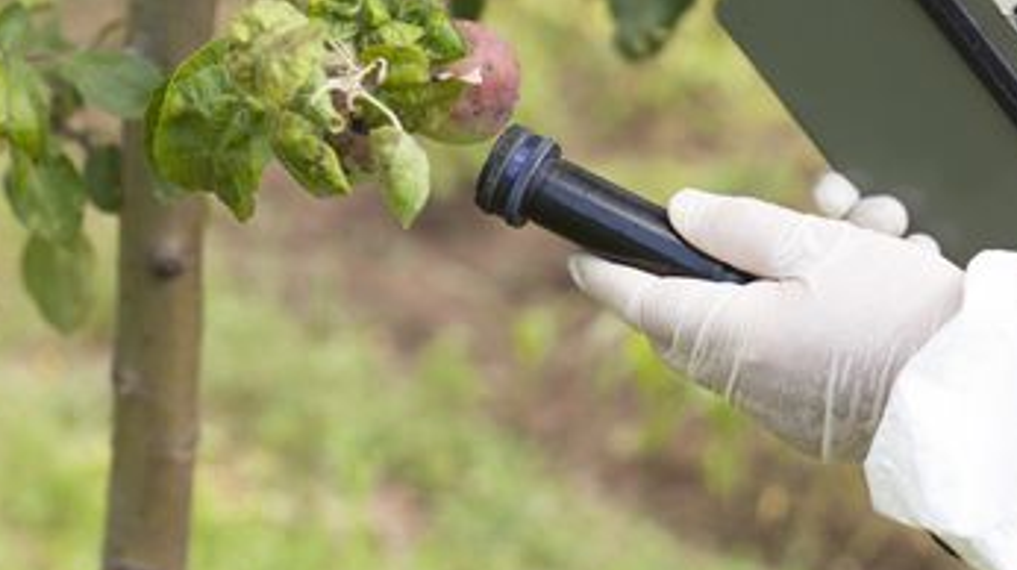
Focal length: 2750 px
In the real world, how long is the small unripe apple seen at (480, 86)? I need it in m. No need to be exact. 0.05 metres end to end.
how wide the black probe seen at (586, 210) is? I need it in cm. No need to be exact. About 3 centimetres, judging by the image.
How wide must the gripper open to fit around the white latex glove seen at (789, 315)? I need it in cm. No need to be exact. Somewhere near 10 centimetres.
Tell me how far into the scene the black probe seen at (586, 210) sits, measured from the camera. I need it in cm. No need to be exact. Around 117 centimetres.
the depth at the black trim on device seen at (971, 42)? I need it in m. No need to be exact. It's about 1.22 metres away.
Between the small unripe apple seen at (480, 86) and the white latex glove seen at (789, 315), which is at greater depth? Looks like the white latex glove.
